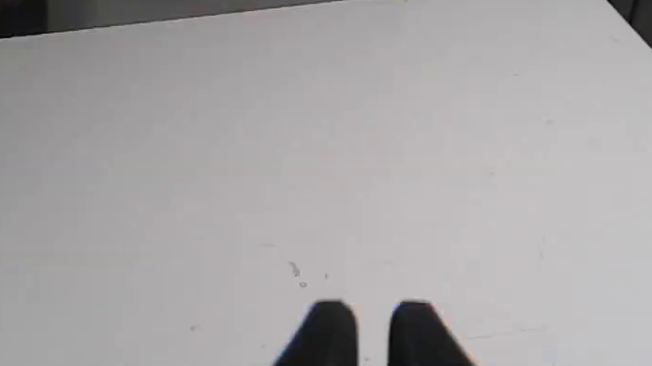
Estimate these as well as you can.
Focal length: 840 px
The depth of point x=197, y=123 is 53.8cm.
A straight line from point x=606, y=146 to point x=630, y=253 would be 9.8cm long.
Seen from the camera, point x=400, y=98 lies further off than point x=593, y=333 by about 18.1cm.
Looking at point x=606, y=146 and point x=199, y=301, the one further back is point x=606, y=146.
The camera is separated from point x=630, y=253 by 41.2cm.
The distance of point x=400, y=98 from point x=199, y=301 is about 21.6cm.
